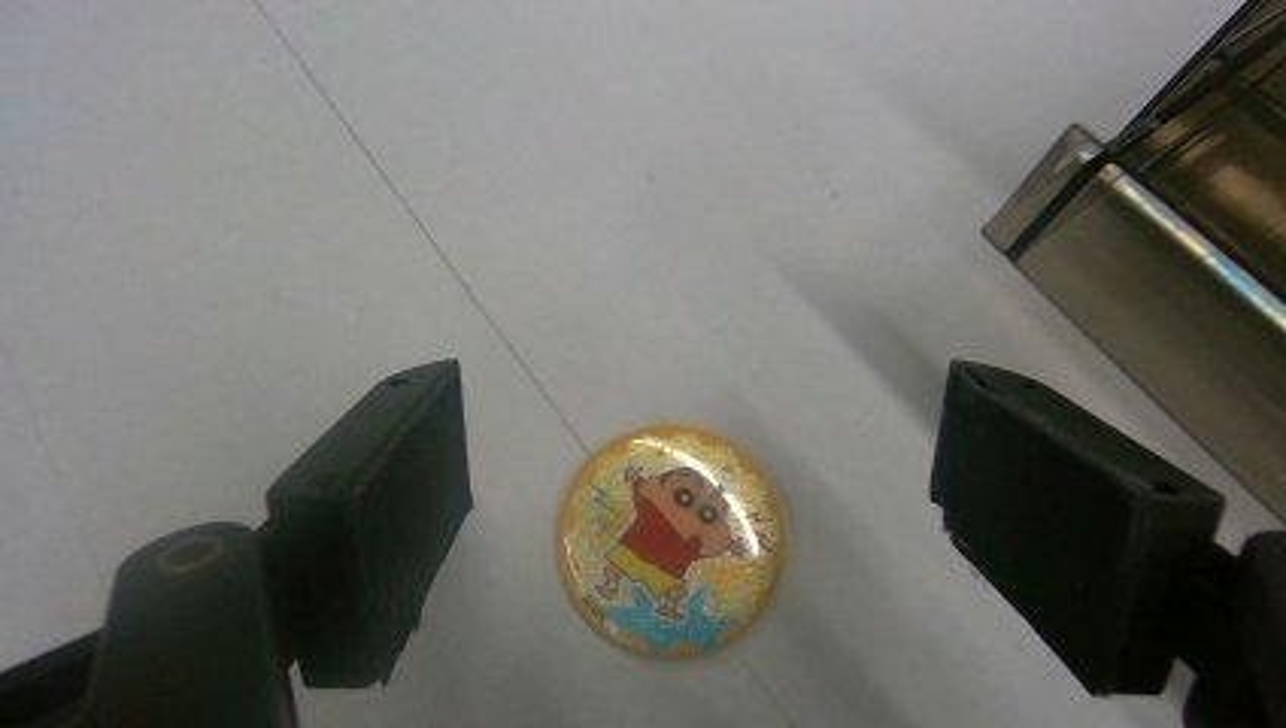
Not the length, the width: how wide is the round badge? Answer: 4.2 centimetres
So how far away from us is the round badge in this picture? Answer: 12.5 centimetres
